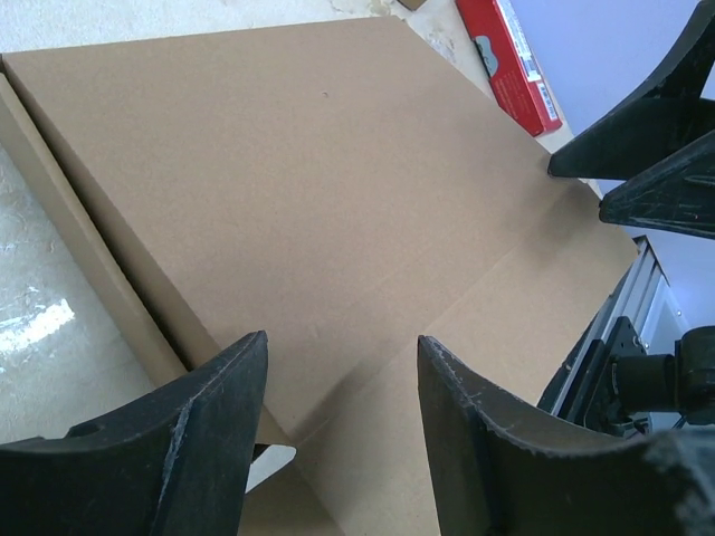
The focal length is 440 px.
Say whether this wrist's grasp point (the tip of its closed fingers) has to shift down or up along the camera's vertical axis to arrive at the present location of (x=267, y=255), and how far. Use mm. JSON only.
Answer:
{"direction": "up", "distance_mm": 31}

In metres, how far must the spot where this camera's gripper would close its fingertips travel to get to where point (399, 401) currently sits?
0.04

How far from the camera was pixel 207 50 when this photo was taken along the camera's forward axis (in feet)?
0.70

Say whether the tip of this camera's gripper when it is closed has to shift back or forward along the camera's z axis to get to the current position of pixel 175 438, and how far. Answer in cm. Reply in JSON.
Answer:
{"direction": "back", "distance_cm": 7.4}

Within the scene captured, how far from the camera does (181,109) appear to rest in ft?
0.61

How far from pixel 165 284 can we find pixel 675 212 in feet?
0.72

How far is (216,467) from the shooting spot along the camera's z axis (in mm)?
95

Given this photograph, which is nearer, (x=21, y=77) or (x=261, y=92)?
(x=21, y=77)

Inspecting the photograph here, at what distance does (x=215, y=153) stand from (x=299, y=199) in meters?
0.04

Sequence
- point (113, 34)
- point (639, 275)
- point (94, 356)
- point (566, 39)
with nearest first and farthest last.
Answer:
point (94, 356), point (113, 34), point (566, 39), point (639, 275)

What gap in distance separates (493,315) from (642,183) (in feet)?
0.29

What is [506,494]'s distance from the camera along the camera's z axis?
0.06 meters

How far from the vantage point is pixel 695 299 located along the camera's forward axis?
69.3cm

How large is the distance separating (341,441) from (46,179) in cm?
15.5

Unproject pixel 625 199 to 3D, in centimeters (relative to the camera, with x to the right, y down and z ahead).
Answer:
(11.9, -3.3, 19.7)

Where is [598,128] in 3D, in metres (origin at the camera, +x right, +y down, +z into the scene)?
(0.141, -0.086, 0.260)

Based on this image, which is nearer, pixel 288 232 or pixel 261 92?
pixel 288 232

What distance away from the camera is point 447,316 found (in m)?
0.20

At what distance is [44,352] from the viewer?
7.81 inches

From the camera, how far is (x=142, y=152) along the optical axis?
6.69 inches

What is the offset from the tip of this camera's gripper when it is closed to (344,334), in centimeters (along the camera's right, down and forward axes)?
(0.0, 0.0, 2.3)

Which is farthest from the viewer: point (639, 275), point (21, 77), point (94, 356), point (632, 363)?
point (639, 275)

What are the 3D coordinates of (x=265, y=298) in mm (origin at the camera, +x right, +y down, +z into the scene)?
(-37, 10, 163)

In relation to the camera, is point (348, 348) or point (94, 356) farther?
point (94, 356)

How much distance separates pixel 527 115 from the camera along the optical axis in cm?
49.0

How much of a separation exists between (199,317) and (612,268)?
24.2 cm

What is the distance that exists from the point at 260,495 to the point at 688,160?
221 millimetres
